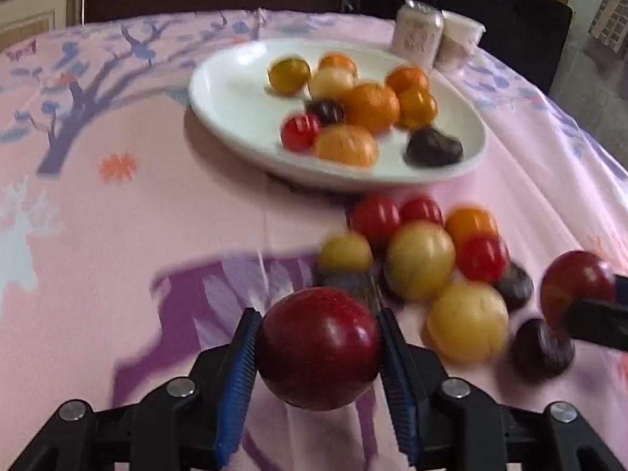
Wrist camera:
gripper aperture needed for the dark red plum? 1.5 inches.
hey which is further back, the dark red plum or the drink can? The drink can.
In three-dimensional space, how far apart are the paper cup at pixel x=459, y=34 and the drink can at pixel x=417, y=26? 2.8 inches.
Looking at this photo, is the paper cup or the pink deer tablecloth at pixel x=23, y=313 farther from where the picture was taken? The paper cup.
